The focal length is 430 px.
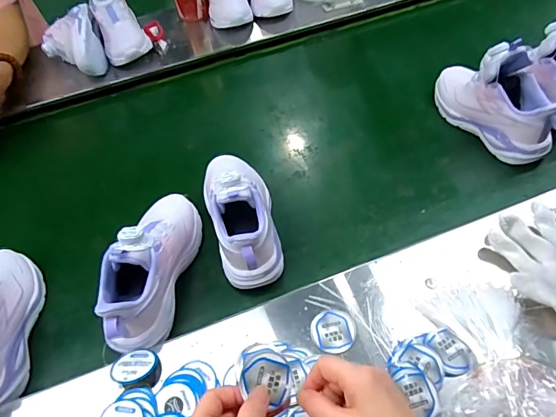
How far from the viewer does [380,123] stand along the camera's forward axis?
2.398 feet

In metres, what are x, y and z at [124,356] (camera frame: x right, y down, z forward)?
(-0.168, 0.163, 0.474)

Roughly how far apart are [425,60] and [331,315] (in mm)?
567

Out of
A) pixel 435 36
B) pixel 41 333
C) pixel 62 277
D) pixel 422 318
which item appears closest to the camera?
pixel 422 318

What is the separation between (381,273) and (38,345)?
421 mm

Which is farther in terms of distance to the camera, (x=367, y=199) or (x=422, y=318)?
(x=367, y=199)

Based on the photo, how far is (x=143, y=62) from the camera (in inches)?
33.66

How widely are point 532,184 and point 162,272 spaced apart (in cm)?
52.8

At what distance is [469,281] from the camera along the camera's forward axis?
48.7 centimetres

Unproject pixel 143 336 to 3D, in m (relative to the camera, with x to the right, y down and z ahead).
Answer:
(-0.153, 0.146, 0.492)

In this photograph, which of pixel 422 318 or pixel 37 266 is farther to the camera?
pixel 37 266

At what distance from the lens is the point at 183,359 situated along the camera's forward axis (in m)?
0.471

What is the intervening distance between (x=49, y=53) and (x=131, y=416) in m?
0.712

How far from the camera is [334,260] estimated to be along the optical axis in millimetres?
556

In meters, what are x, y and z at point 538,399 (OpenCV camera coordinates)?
(0.231, 0.170, 0.383)

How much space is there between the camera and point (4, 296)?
19.99 inches

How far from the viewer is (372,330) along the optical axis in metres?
0.467

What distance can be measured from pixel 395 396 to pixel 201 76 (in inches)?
28.24

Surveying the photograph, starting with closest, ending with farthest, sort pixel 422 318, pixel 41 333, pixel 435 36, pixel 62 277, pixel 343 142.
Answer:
pixel 422 318 → pixel 41 333 → pixel 62 277 → pixel 343 142 → pixel 435 36

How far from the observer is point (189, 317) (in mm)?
534

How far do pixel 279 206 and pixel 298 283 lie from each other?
134 mm

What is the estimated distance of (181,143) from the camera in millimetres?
733

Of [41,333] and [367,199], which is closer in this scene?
[41,333]
